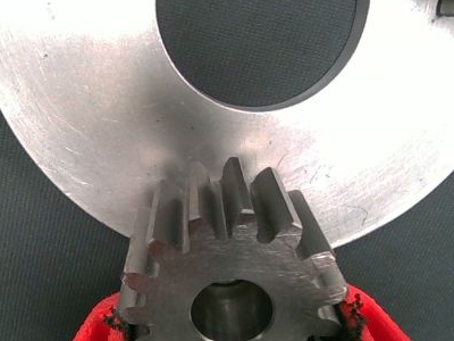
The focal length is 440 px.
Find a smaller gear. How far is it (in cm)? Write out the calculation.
Pixel: (230, 300)
Opposite edges: (136, 325), (321, 232)
Apparent size = sqrt((321 - 136)**2 + (325 - 232)**2) = 207 px
Actual size ~ 3.7 cm
Depth = focal length * actual size / apparent size = 440 * 3.7 / 207 = 7.9 cm
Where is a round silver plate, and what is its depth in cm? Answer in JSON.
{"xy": [69, 84], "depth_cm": 10.4}
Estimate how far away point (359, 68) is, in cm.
10.6
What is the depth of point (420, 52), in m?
0.105
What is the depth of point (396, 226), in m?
0.130
